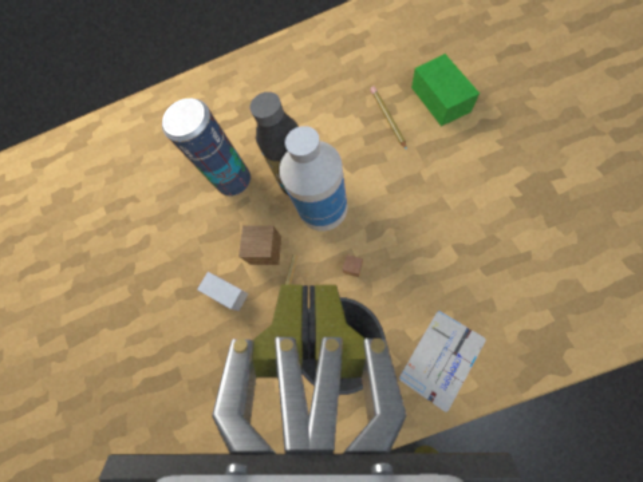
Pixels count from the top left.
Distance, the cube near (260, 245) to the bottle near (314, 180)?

112 millimeters

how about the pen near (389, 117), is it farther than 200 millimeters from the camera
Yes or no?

Yes

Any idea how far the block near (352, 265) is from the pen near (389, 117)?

217 millimeters

